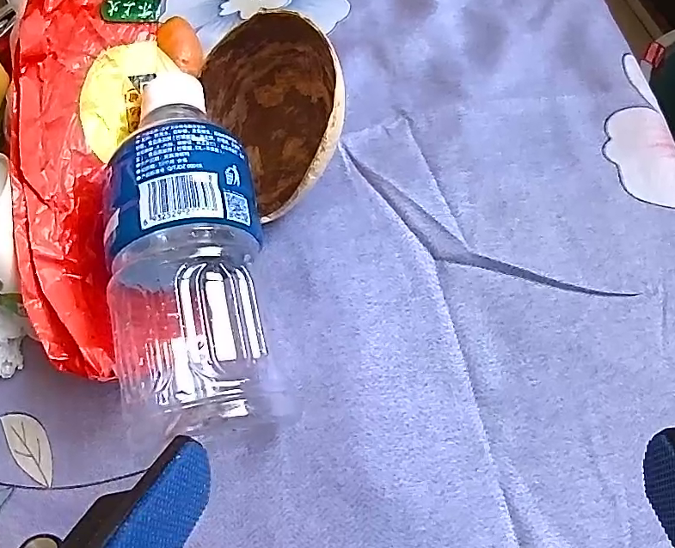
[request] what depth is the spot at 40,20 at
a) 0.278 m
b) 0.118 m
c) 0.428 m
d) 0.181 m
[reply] d
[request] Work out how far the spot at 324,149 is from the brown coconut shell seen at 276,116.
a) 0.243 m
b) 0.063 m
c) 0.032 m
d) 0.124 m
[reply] b
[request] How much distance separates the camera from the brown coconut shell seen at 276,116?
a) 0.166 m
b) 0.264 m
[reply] b
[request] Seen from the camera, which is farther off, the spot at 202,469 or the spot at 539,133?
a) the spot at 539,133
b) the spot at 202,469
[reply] a
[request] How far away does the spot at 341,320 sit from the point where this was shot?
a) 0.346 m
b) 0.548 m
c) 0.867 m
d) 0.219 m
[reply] d
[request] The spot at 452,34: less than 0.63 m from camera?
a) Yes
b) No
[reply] a
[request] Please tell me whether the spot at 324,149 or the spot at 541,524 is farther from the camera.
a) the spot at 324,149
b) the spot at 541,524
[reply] a
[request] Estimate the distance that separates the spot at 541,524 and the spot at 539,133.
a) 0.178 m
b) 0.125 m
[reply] a
